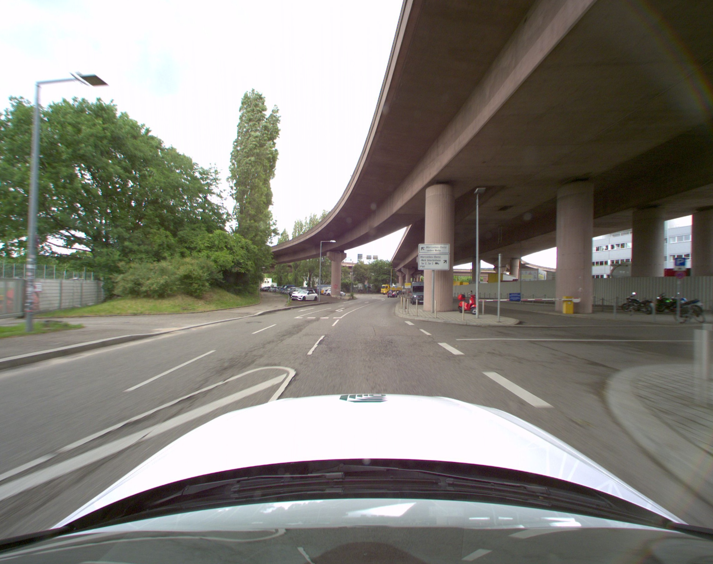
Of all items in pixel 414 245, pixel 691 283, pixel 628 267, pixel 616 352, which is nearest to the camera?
pixel 616 352

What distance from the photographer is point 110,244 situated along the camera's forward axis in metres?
27.8

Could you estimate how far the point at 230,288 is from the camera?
2613cm

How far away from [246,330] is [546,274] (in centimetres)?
4374

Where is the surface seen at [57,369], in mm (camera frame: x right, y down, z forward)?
(-6144, 1770, 5821)

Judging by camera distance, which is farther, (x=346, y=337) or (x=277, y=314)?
(x=277, y=314)

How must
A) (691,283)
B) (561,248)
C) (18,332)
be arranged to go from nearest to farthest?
1. (18,332)
2. (561,248)
3. (691,283)

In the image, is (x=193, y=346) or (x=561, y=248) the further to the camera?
(x=561, y=248)

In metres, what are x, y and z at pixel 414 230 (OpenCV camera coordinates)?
(10.33, -9.13, 50.82)

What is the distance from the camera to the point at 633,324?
13431mm

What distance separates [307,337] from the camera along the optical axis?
31.0 feet

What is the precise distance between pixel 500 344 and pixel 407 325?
4939 millimetres

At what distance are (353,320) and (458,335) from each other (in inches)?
264

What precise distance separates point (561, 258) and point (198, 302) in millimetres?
25679

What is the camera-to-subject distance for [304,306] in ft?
97.9

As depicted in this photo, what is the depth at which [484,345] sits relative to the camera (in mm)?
7895

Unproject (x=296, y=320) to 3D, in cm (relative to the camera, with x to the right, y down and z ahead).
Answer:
(-336, 211, 1580)

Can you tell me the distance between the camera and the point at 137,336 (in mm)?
9300

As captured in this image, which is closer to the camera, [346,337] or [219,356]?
[219,356]

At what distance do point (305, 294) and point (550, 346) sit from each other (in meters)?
32.8

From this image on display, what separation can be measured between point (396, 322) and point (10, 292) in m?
18.7

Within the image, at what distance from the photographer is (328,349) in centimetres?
758

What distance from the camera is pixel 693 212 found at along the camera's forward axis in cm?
2601
